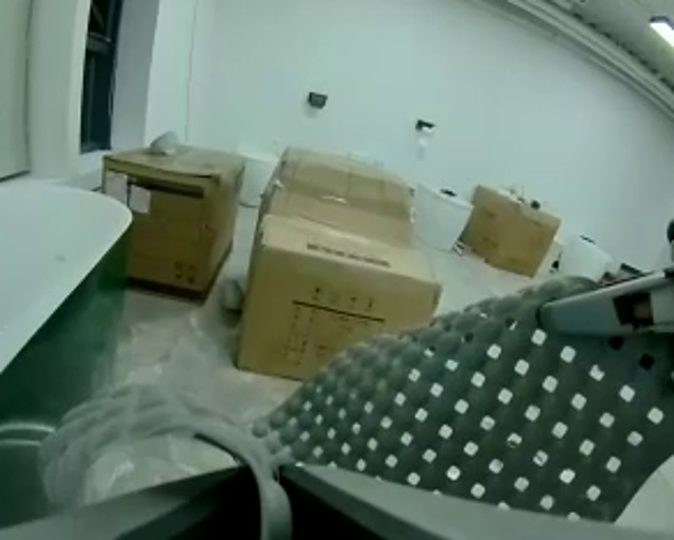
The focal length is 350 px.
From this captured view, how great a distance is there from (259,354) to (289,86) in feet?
8.818

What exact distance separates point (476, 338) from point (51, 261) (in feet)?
3.095

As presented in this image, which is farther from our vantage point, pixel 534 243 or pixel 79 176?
pixel 534 243

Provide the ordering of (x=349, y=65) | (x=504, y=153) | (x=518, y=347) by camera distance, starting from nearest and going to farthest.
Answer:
(x=518, y=347)
(x=349, y=65)
(x=504, y=153)

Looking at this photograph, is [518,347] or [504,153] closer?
[518,347]

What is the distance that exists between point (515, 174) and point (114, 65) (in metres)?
3.593

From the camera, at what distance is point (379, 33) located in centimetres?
284.8

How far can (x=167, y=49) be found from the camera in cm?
178.2

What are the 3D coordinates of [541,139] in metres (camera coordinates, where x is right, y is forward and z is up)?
(2.110, 3.376, 1.328)

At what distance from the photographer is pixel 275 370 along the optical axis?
1040mm

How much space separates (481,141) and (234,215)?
273.9cm

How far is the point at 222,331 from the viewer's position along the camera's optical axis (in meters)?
1.169

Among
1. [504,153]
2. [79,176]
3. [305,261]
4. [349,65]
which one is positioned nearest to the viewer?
[305,261]

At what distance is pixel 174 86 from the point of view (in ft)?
6.667

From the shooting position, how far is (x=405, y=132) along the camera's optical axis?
321.0 centimetres

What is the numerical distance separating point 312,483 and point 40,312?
0.336 m

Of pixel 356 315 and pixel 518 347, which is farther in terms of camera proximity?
pixel 356 315

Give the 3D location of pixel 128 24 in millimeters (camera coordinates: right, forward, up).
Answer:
(-1086, 1514, 1409)

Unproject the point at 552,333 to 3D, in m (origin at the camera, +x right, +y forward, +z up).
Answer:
(0.176, 0.269, -0.048)

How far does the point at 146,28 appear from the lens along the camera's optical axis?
155.0cm

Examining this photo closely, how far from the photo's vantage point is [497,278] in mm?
2922

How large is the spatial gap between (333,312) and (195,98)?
8.011 ft

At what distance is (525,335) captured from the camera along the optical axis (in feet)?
0.930
